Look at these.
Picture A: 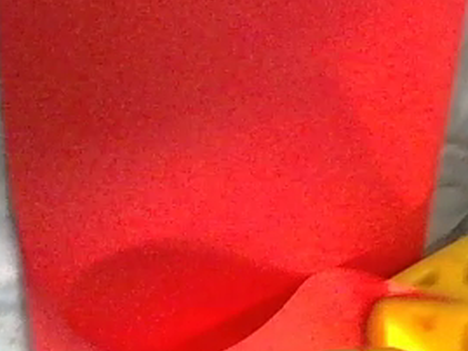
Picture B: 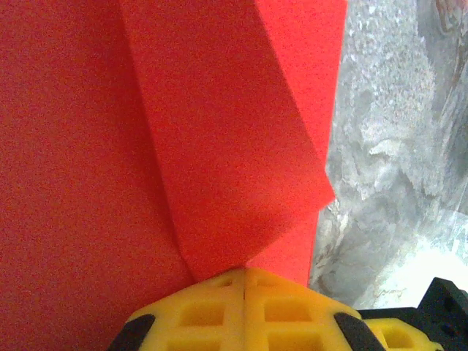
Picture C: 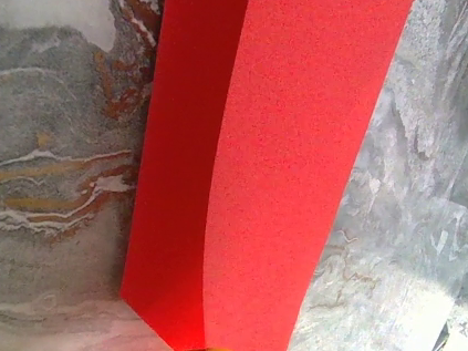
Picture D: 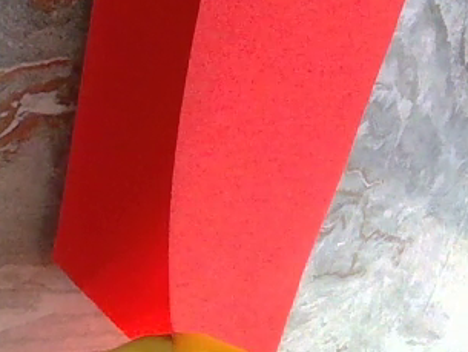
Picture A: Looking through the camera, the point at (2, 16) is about 0.10 metres away.
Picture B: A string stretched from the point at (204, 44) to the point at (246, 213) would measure 0.05 metres.
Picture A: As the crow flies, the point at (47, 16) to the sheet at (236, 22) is 0.03 metres.
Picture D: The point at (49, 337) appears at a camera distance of 0.11 metres.
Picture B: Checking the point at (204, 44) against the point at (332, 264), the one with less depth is the point at (204, 44).
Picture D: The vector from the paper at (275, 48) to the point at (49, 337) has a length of 0.07 metres.
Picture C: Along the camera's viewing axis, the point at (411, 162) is 0.23 metres out.
